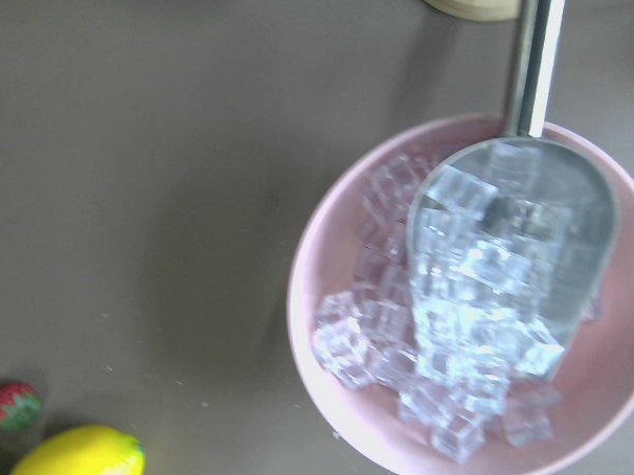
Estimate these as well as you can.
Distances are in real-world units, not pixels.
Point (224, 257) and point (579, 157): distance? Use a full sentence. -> The vector from point (224, 257) to point (579, 157) has a length of 23.2 centimetres.
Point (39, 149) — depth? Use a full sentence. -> Relative to the camera, point (39, 149) sits at a depth of 34.5 centimetres.
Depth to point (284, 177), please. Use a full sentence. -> Looking through the camera, point (284, 177) is about 34.7 centimetres away.
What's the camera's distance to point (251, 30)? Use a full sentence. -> Point (251, 30) sits 34.1 centimetres from the camera.
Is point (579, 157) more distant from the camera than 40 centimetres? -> no
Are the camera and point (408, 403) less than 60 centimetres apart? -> yes
